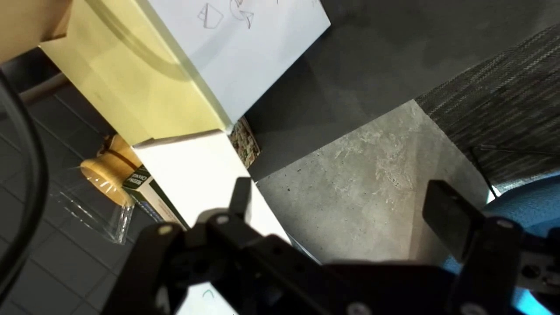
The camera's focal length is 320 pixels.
The scene depth at the surface at 535,20 is twenty-one centimetres.
The nearer to the camera, of the surface at 232,183 and the small green box at 151,192, is the surface at 232,183.
As for the surface at 226,64 and the wooden collar at 111,170, the farther away is the wooden collar at 111,170.
The front-to-back separation from the surface at 334,284 back to the surface at 477,177 is one hundred thirty centimetres.
From the lens, the surface at 335,261 is about eighty-eight centimetres away.
The camera sees the surface at 545,111 at a depth of one hundred ten centimetres.
